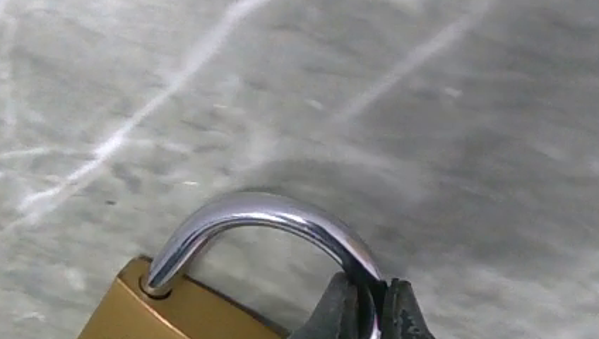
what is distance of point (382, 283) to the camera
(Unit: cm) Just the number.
13.7
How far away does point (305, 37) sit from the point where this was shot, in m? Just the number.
0.129
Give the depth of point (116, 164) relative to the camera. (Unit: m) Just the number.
0.154
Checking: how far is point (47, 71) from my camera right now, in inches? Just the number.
5.7
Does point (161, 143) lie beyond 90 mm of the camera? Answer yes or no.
Yes
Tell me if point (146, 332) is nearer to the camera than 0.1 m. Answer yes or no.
No
